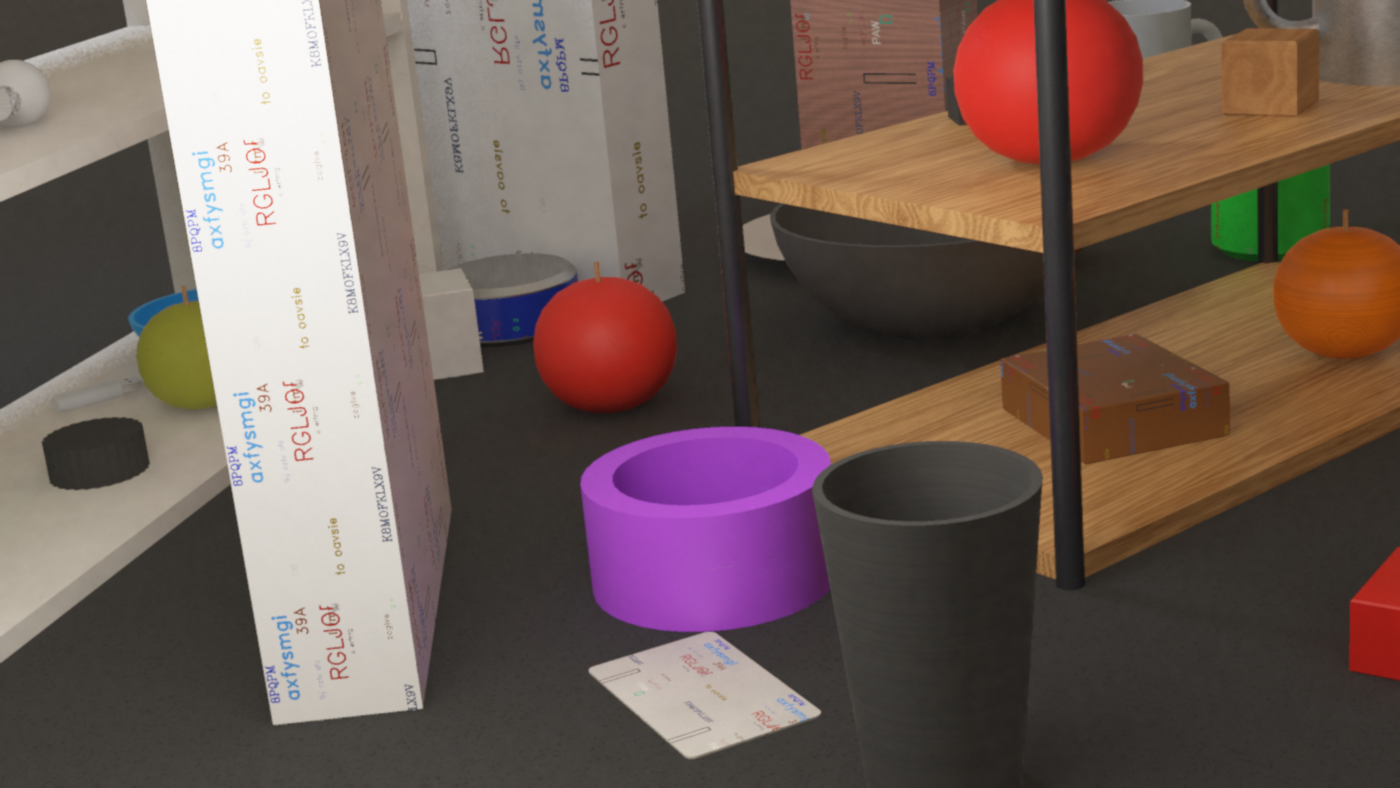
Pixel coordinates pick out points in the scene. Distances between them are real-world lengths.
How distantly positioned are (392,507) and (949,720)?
8.72 inches

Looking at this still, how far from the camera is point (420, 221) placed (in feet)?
4.081

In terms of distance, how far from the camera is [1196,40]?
1.935 m

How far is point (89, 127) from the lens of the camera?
0.924 meters

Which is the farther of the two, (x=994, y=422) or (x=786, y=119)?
(x=786, y=119)

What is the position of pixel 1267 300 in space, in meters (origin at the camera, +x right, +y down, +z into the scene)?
(0.306, -0.050, 1.113)

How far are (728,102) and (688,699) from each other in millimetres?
285

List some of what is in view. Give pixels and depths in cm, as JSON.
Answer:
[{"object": "box", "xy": [1124, 397], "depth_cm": 91.0}, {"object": "cup", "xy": [935, 607], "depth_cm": 61.7}]

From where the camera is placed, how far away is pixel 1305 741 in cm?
68.3

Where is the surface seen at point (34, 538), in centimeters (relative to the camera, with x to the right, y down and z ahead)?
(-30.3, 6.6, 94.0)

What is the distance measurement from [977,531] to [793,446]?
250mm

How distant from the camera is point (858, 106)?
1382mm

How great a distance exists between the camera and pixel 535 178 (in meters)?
1.246

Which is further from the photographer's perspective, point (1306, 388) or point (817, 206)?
point (1306, 388)

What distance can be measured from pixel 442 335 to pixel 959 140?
0.342 meters

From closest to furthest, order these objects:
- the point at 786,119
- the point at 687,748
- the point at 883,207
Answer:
the point at 687,748
the point at 883,207
the point at 786,119

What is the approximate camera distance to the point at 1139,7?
1.469 metres

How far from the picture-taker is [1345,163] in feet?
4.690
